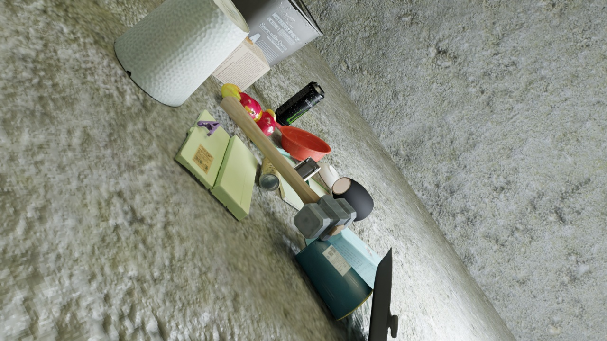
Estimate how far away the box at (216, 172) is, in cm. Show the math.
Edge pixels: (187, 130), (252, 194)
Physical size ≈ 14.2 cm
Size in pixels = √((252 − 187)² + (194 − 130)²) = 91 px
Focal length ≈ 440 px
Distance = focal length × physical size / size in pixels = 440 × 14.2 / 91 = 68.7 cm
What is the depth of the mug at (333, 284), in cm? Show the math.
Edge pixels: (305, 247), (357, 307)
Physical size ≈ 13.0 cm
Size in pixels = √((357 − 305)² + (307 − 247)²) = 79 px
Distance = focal length × physical size / size in pixels = 440 × 13.0 / 79 = 72.4 cm
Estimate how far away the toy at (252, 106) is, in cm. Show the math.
Edge pixels: (225, 83), (275, 128)
Physical size ≈ 13.5 cm
Size in pixels = √((275 − 225)² + (128 − 83)²) = 67 px
Distance = focal length × physical size / size in pixels = 440 × 13.5 / 67 = 88.7 cm
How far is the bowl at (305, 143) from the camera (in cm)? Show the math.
Edge pixels: (279, 128), (330, 152)
Physical size ≈ 13.3 cm
Size in pixels = √((330 − 279)² + (152 − 128)²) = 56 px
Distance = focal length × physical size / size in pixels = 440 × 13.3 / 56 = 104.5 cm
